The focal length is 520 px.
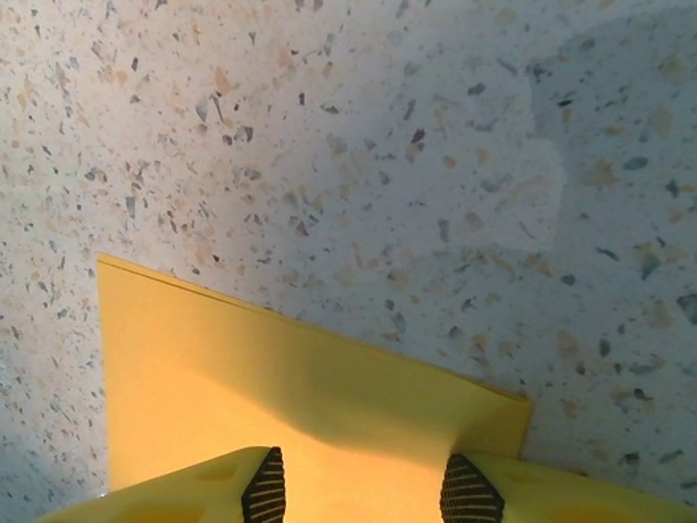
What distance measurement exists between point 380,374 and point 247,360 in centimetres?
2.9

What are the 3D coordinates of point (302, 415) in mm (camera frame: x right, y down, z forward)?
(-9, 30, 102)

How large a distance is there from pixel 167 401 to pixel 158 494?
51 mm

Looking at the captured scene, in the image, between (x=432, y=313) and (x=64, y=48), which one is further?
(x=64, y=48)

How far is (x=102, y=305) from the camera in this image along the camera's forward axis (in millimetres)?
120

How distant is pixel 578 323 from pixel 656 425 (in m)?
0.019

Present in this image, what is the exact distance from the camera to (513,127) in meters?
0.072

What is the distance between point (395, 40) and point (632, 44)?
31 millimetres

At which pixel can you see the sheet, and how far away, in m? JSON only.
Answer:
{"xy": [269, 393], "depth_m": 0.104}

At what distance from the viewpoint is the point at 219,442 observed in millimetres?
114

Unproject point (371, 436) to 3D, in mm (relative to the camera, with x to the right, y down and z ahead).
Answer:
(4, 32, 95)

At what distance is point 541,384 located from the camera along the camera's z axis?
79 millimetres

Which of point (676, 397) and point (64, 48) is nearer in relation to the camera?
point (676, 397)

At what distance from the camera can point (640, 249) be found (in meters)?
0.068

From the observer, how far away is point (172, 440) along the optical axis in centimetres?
12.1

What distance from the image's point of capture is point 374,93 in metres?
0.079

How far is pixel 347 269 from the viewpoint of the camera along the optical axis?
0.089 metres
